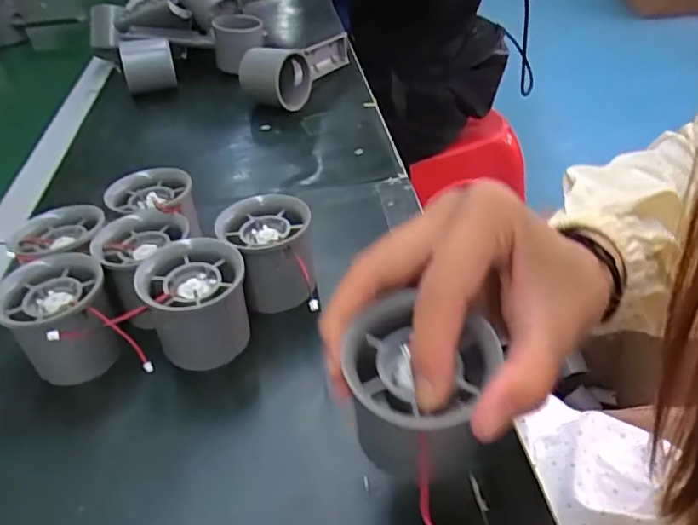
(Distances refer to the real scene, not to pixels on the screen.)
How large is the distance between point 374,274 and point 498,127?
3.200 ft

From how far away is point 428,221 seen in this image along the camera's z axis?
23.1cm

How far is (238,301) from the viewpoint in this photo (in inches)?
13.11

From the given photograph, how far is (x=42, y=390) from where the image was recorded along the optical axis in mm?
326

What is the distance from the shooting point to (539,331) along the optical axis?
207 mm

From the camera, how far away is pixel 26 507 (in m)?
0.271

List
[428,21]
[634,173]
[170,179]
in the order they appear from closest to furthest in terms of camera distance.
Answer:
[634,173], [170,179], [428,21]

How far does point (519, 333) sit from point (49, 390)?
26.0 centimetres

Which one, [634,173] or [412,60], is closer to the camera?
[634,173]

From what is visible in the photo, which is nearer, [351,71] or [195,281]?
[195,281]

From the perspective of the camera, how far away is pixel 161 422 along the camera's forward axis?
30.2cm

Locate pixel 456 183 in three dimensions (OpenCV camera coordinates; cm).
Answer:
(21.0, -15.3, 114.1)

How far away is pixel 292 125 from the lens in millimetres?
573

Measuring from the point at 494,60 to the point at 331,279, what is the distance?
76.6 centimetres

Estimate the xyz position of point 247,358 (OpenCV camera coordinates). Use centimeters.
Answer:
(-5.8, 5.5, 33.4)

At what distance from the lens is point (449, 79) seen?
3.288 feet

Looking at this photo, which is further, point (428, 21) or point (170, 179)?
point (428, 21)

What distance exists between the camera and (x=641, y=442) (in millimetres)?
484

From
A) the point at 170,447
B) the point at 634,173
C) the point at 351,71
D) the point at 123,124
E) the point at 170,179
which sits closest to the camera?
the point at 170,447

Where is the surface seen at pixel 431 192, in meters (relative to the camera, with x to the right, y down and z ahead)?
(0.158, -0.134, 1.118)

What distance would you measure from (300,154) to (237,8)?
276 mm

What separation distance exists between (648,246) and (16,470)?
32.4cm

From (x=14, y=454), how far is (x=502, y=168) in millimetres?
1065
